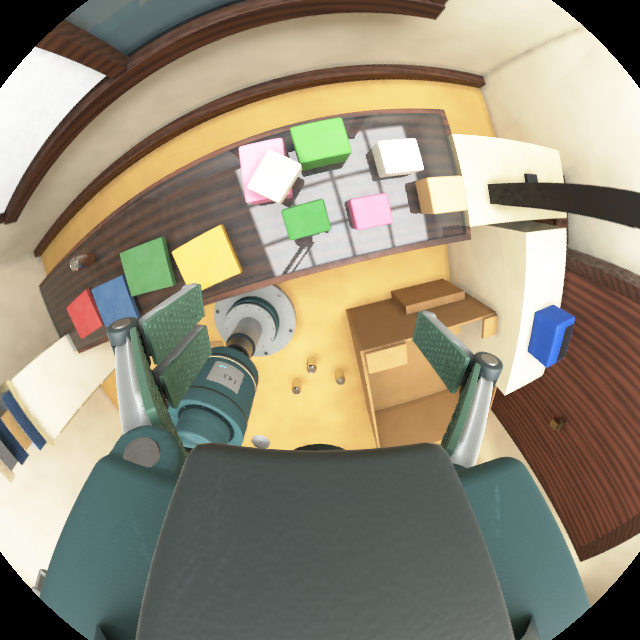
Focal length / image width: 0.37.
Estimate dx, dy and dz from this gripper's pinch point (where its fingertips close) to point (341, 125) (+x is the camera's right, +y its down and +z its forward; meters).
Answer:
(0.066, -0.537, 0.324)

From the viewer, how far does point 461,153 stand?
60.3 cm

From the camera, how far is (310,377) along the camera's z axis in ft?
5.848

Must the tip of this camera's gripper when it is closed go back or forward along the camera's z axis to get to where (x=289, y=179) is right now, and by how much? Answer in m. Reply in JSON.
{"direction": "forward", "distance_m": 0.347}

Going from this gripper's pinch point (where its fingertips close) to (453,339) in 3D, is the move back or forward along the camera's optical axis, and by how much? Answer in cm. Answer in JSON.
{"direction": "back", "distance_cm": 4.5}

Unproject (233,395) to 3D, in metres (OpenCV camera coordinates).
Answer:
(-0.296, 0.258, 0.751)

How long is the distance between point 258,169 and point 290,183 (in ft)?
0.303

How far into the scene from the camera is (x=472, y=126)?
1012 millimetres

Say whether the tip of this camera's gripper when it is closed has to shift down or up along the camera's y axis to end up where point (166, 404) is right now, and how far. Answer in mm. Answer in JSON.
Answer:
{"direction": "down", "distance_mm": 50}

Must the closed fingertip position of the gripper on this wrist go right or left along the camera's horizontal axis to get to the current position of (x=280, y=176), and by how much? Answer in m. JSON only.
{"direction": "left", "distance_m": 0.093}

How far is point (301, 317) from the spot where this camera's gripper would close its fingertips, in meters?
1.401

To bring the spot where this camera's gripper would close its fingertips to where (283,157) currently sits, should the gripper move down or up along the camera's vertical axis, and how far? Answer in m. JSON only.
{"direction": "up", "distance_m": 0.411}

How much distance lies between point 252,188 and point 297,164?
12.9 centimetres

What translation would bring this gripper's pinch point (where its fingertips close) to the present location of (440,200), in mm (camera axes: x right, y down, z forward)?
(380, -373, 433)

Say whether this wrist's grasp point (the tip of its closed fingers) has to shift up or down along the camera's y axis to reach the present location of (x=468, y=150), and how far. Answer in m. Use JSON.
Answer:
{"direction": "up", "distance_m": 0.623}

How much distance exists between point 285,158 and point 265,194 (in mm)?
108

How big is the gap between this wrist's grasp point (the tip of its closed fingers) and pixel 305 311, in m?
1.383

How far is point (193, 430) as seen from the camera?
56.9 centimetres

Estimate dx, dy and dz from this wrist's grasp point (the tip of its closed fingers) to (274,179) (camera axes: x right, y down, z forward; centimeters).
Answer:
(-10.8, -35.6, 34.5)

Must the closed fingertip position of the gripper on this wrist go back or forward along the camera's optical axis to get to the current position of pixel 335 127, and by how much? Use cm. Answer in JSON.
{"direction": "forward", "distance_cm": 32.7}
